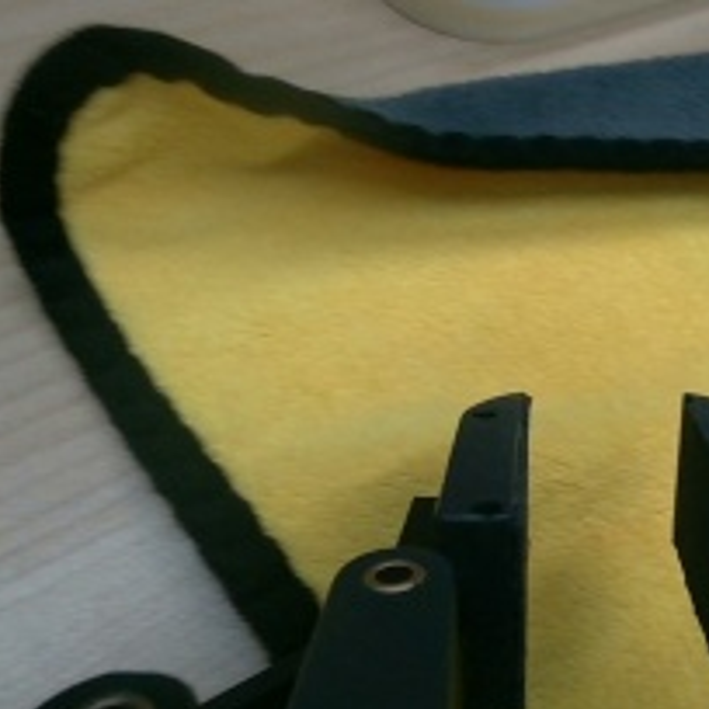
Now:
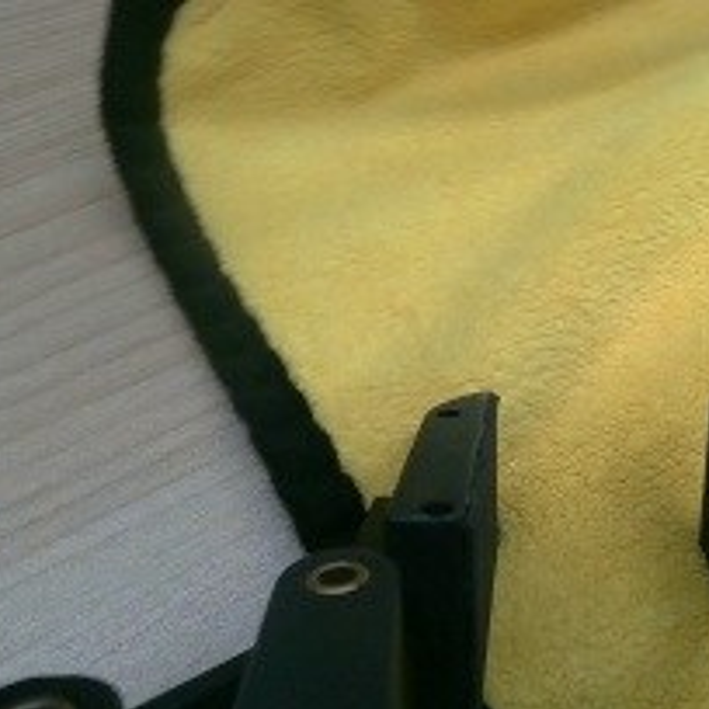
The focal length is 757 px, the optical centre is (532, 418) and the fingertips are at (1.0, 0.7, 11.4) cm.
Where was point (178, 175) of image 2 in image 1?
[81, 262]
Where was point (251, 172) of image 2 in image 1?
[153, 251]
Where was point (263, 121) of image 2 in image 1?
[162, 200]
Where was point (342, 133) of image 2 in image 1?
[244, 205]
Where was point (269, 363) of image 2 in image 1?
[183, 440]
